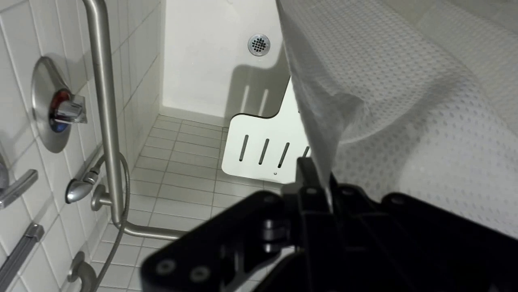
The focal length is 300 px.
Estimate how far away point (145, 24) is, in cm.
114.1
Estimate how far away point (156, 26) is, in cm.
129.4
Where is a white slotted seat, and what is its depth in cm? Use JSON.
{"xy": [259, 150], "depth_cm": 131.7}
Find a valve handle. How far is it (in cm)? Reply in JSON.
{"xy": [65, 111], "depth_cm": 58.9}
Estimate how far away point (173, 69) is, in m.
1.601
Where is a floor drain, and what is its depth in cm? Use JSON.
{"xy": [259, 45], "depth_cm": 152.6}
